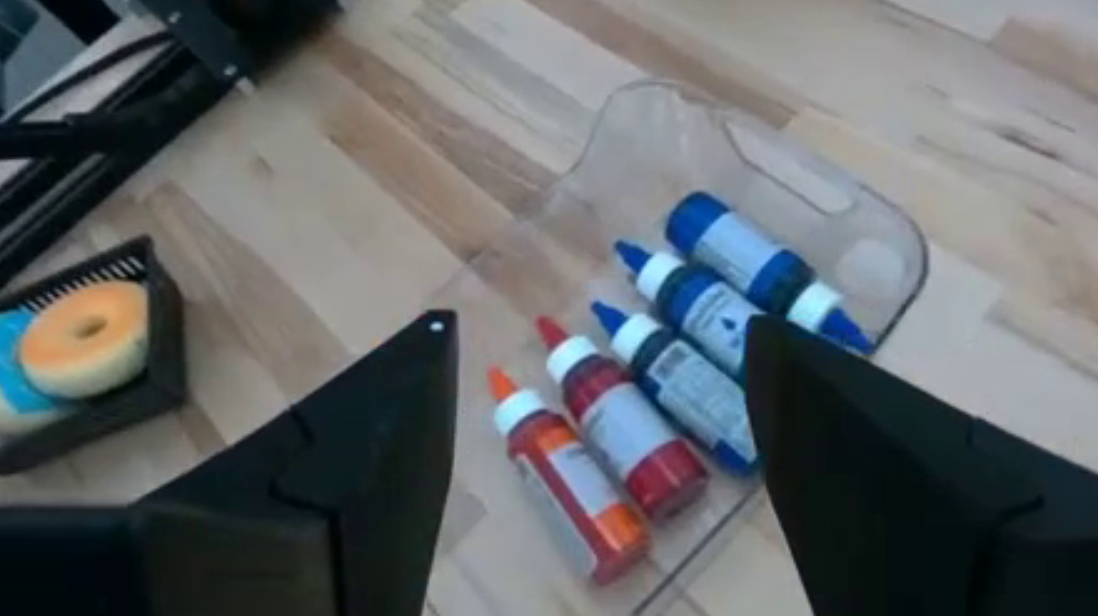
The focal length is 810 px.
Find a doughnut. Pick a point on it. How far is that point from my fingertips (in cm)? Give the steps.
Where the fingertips would meet: pixel (608, 345), depth ≈ 10.9 cm
Doughnut: pixel (86, 342), depth ≈ 48.3 cm
Forward = object depth - fingertip depth = 48.3 - 10.9 = 37.4 cm
Right of the fingertips ≈ -27.8 cm
Down from the fingertips ≈ 6.3 cm
Total distance = √(forward² + right² + down²) = √(37.4² + (-27.8)² + 6.3²) = 47.0 cm
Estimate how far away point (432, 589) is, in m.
0.41
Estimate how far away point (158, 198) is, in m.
0.62
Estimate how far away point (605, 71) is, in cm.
55.9
